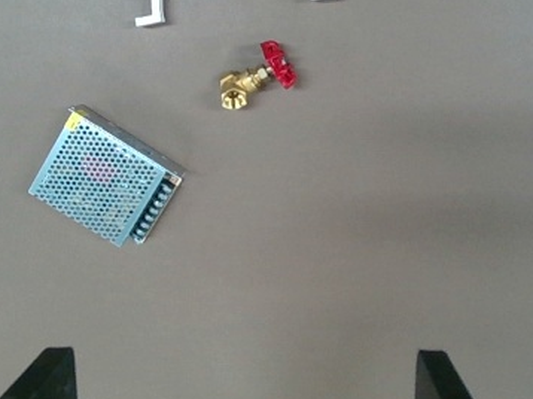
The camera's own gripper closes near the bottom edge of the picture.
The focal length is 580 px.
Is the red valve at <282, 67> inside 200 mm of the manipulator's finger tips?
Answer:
Nope.
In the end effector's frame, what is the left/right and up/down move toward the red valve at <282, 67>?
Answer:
Right by 10 mm; up by 120 mm.
